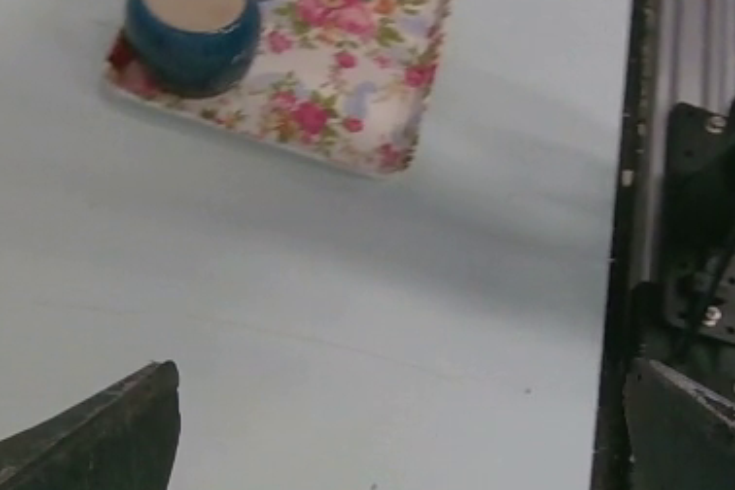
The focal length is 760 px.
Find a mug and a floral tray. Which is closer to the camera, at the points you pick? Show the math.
Mug: at (195, 20), depth ≈ 46.2 cm
Floral tray: at (333, 92), depth ≈ 54.2 cm
Depths: 46.2 < 54.2
Answer: mug
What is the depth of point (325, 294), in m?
0.488
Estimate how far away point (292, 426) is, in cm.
45.1
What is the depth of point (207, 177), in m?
0.496
